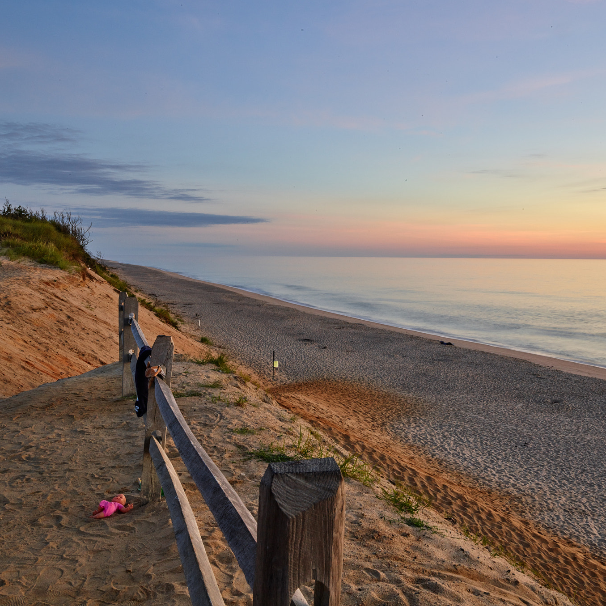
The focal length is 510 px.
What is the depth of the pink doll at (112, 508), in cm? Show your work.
Edges: (90, 516), (133, 506)
Actual size ≈ 38.9 cm
Size in pixels = √((133 − 90)² + (516 − 506)²) = 44 px
Depth = focal length × actual size / size in pixels = 510 × 38.9 / 44 = 450.9 cm
